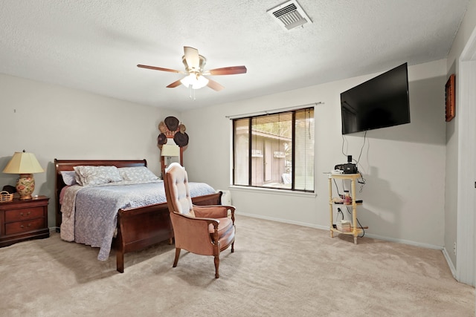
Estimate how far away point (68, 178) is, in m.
3.709
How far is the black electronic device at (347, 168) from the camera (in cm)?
323.2
